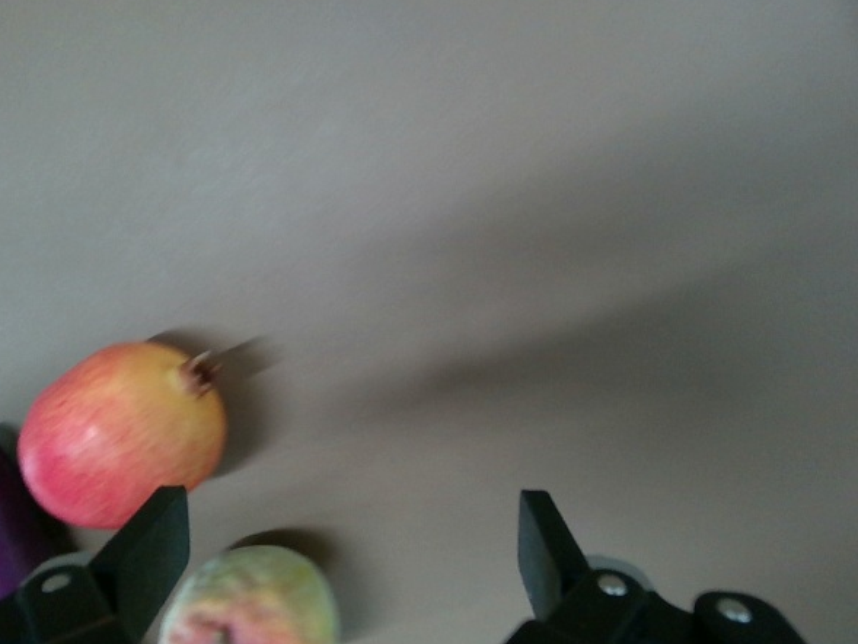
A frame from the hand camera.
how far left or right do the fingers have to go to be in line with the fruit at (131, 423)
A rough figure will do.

9 cm left

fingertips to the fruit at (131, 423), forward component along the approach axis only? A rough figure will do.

approximately 5 cm

